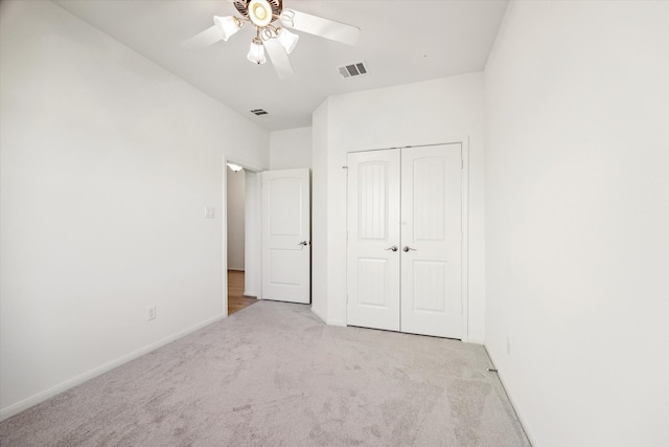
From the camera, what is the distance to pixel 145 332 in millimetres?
2504

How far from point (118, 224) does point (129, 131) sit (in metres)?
0.83

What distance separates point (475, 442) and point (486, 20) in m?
2.82

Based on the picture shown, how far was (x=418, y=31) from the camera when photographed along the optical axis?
215 cm

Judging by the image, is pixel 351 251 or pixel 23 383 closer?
pixel 23 383

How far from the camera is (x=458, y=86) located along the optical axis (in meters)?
2.80

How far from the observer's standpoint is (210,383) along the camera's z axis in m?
2.03

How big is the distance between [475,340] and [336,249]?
1.74 metres

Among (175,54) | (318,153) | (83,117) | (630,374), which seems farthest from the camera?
(318,153)

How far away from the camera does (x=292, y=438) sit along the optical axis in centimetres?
151

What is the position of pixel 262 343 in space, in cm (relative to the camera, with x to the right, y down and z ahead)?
(-72, 121, 271)

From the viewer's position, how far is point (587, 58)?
960 mm

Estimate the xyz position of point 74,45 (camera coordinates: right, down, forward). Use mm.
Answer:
(-1940, -1327, 2004)

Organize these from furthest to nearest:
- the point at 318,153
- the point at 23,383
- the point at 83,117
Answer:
the point at 318,153 > the point at 83,117 > the point at 23,383

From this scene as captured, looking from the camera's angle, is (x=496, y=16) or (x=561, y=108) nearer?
(x=561, y=108)

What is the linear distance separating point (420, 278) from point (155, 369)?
103 inches

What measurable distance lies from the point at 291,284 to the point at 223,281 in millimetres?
1042

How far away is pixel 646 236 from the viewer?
710mm

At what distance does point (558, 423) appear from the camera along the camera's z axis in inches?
46.1

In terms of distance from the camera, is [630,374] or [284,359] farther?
[284,359]

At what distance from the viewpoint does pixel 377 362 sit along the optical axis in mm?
2344

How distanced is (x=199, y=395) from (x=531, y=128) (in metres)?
2.71

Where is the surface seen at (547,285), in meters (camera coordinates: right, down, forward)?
(1.03, 0.30, 1.30)
